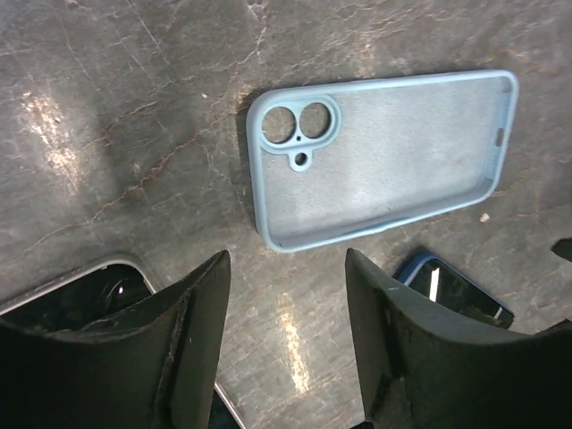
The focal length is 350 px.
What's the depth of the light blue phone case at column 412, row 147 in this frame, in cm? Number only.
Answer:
19.1
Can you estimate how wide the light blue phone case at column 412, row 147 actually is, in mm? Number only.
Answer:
78
